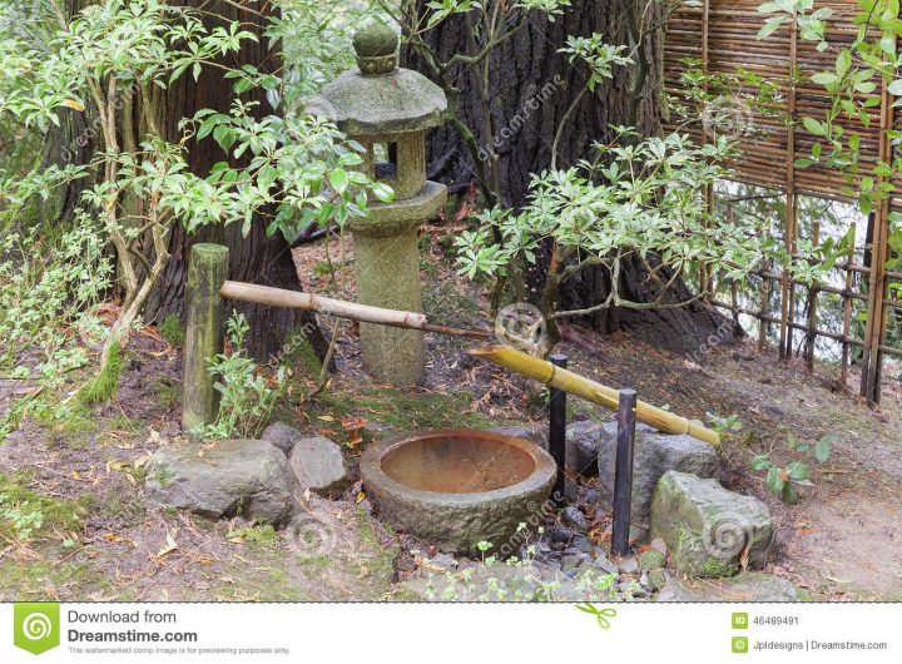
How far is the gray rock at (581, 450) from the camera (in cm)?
501.2
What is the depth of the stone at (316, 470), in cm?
424.6
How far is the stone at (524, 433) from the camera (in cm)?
495.7
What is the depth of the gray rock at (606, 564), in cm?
413.3
